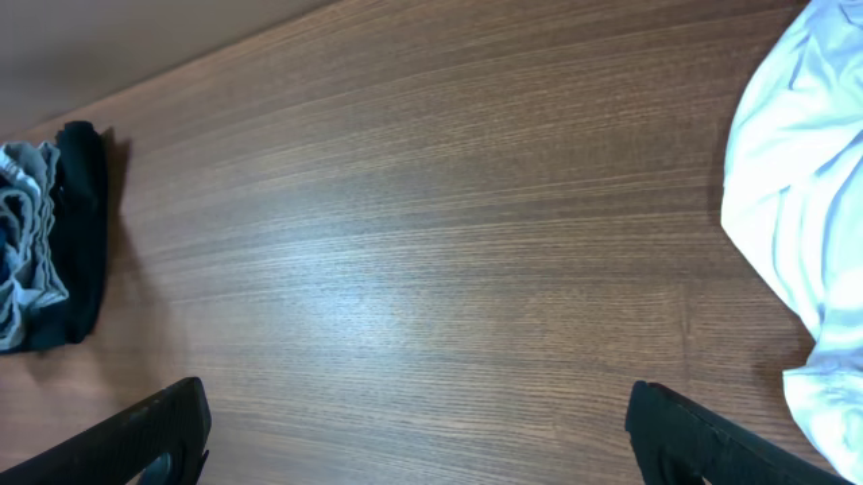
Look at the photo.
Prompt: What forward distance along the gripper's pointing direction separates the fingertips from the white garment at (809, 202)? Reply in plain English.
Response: Roughly 15.3 cm ahead of the tips.

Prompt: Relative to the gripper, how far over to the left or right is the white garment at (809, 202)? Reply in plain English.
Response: Just about 20.7 cm right.

